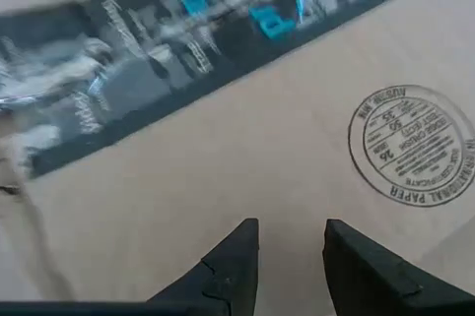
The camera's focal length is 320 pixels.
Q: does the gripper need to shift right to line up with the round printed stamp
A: Yes.
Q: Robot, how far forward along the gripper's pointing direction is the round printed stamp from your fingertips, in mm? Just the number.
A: 27
